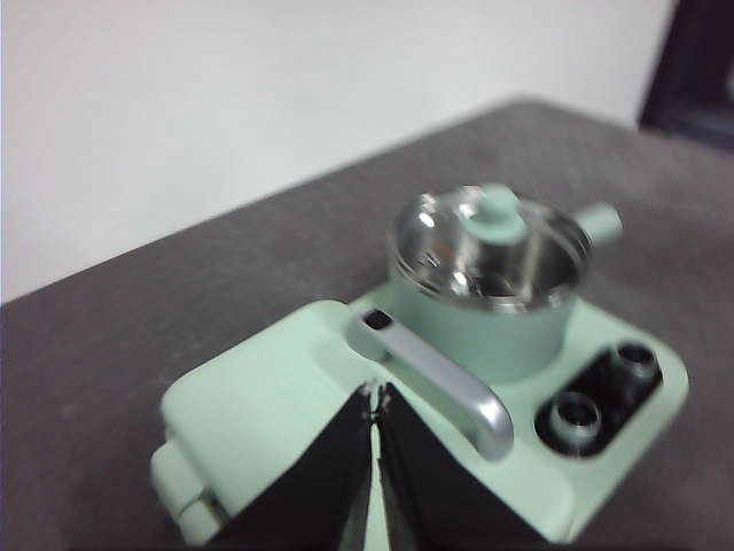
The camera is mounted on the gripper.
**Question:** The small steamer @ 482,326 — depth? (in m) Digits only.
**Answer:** 0.373

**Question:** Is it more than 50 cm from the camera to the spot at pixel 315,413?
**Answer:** No

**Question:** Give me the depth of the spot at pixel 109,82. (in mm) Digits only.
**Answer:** 565

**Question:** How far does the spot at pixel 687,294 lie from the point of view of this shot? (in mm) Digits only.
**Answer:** 587

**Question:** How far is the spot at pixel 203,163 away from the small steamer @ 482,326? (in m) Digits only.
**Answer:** 0.466

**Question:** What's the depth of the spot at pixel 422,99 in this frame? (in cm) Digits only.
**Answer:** 89.4

